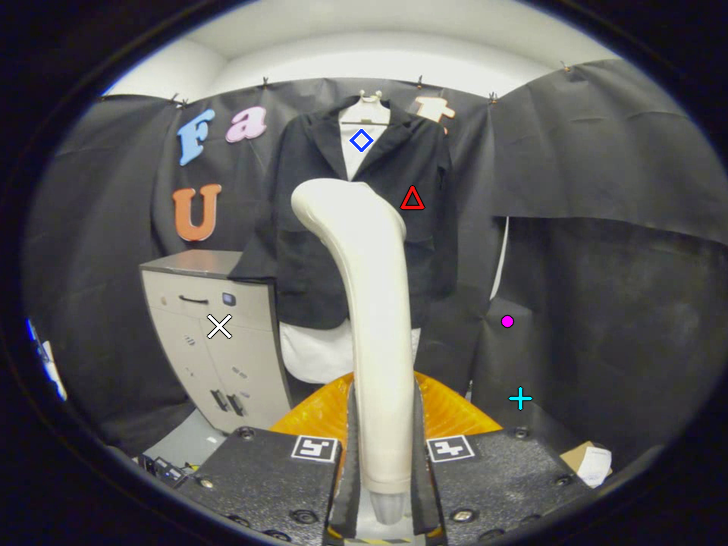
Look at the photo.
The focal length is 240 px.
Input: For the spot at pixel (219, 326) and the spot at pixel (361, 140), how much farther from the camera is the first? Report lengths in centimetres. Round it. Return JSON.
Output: {"value_cm": 9}
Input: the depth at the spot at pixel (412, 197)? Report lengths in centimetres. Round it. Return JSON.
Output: {"value_cm": 53}
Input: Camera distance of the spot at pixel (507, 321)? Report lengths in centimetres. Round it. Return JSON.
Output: {"value_cm": 92}
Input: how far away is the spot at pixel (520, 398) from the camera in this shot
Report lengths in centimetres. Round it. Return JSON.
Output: {"value_cm": 73}
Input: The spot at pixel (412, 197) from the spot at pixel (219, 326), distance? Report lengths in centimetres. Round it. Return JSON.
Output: {"value_cm": 65}
